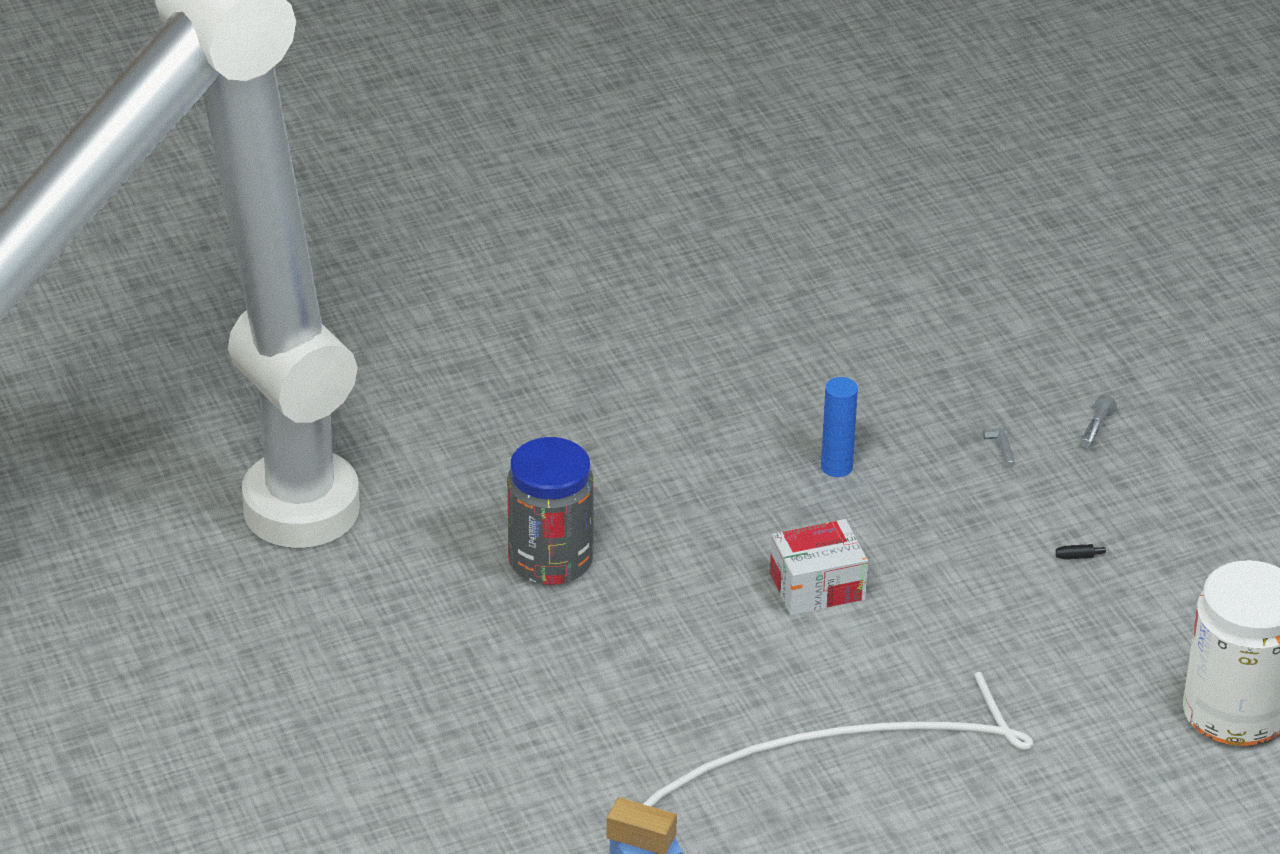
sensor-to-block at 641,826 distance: 2.84 m
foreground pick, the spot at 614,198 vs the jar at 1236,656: the jar at 1236,656
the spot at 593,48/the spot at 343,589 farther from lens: the spot at 593,48
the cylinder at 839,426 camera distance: 3.22 m
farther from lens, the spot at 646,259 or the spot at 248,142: the spot at 646,259
